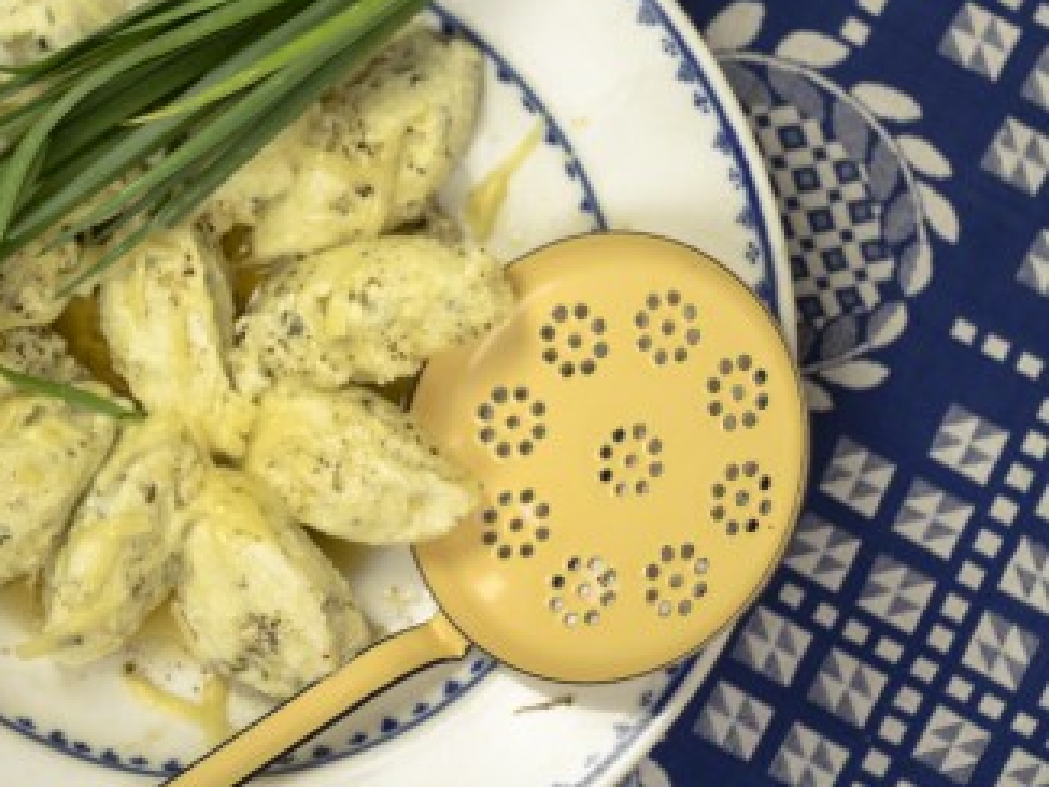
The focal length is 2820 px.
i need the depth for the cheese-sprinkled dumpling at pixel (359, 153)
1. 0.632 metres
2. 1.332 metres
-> 1
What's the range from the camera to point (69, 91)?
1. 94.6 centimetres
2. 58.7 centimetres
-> 2
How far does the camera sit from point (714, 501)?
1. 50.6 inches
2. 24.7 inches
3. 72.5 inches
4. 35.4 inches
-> 2
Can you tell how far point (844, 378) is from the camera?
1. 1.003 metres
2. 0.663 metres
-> 2
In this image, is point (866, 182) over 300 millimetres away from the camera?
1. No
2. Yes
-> 2
